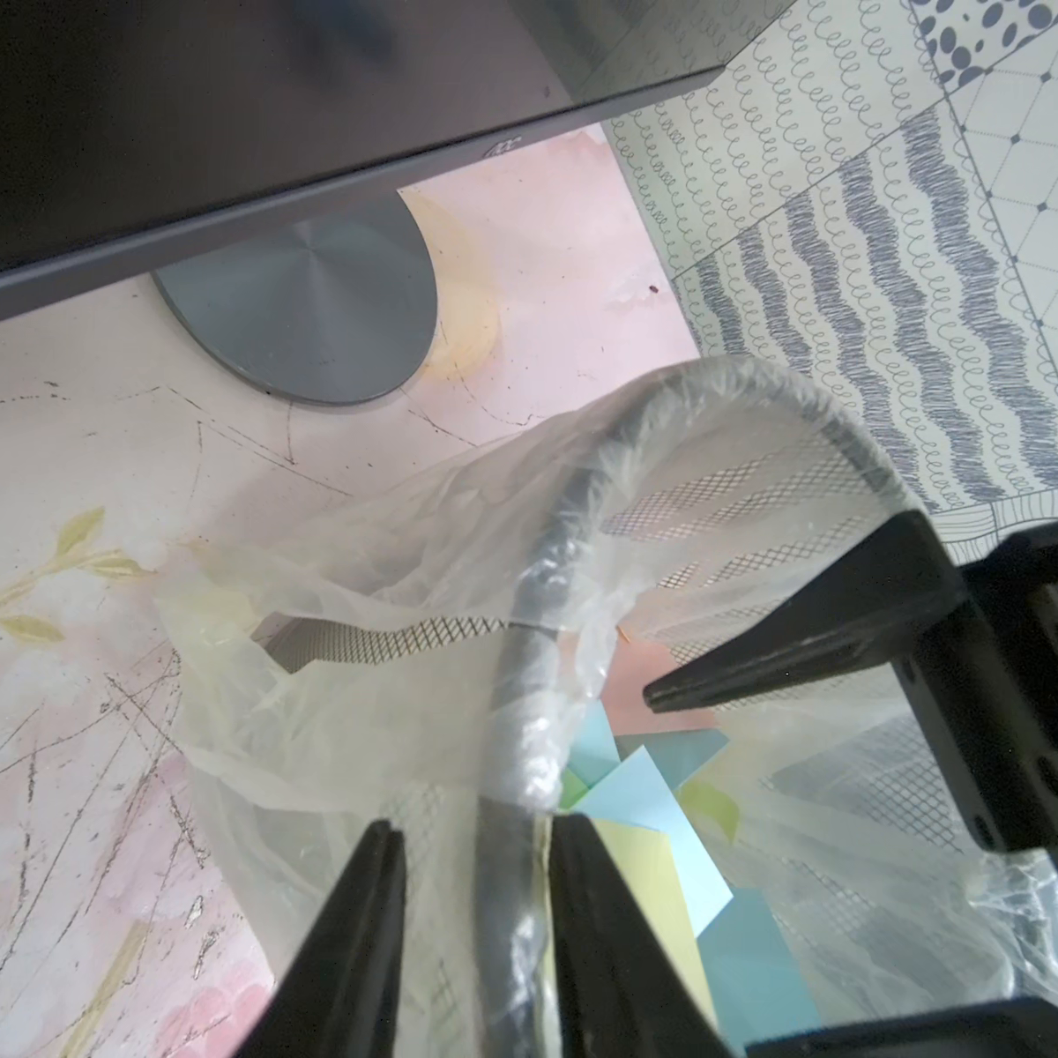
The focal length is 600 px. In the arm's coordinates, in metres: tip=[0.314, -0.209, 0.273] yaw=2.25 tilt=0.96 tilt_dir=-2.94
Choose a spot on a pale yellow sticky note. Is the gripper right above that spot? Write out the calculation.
Pale yellow sticky note: at (639, 850)
Where the gripper would land: (479, 851)
Gap right in the picture ≈ 0.107 m
Gap up in the picture ≈ -0.016 m
Picture right, in the arm's axes = (cos(yaw), sin(yaw)) = (cos(2.25), sin(2.25)) = (-0.628, 0.778)
Picture up, in the arm's axes = (-sin(yaw), cos(yaw)) = (-0.778, -0.628)
Move = gap right * picture right + gap up * picture up = 0.107 * (-0.628, 0.778) + (-0.016) * (-0.778, -0.628) = (-0.055, 0.093) m
Goal = tip + move = (0.314, -0.209) + (-0.055, 0.093) = (0.259, -0.116) m
Distance to move = sqrt((-0.055)^2 + 0.093^2) = 0.108 m
Lined up (within 0.02 m)? 0.108 >= 0.02, so no
